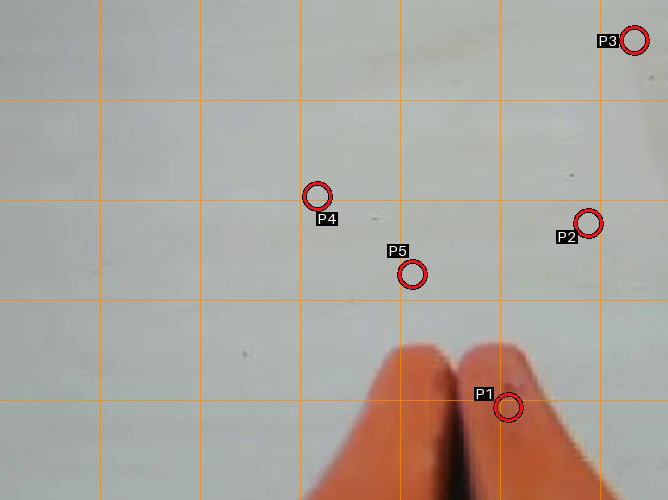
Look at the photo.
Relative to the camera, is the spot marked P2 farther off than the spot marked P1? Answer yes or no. yes
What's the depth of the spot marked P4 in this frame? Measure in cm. ~42.2 cm
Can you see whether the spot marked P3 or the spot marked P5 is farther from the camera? the spot marked P3
